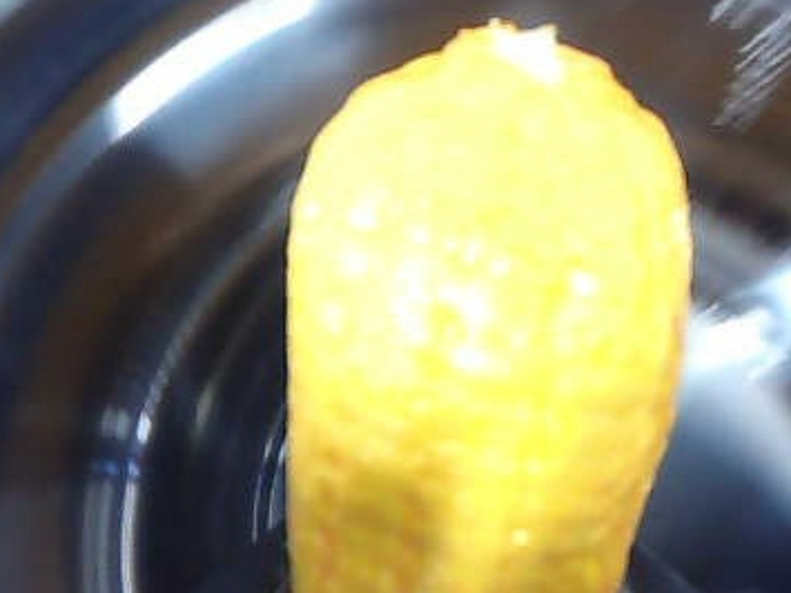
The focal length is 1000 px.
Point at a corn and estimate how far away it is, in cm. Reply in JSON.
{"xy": [484, 462], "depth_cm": 8.8}
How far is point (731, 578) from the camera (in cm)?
23.2
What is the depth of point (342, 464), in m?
0.093
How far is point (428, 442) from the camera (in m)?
0.088
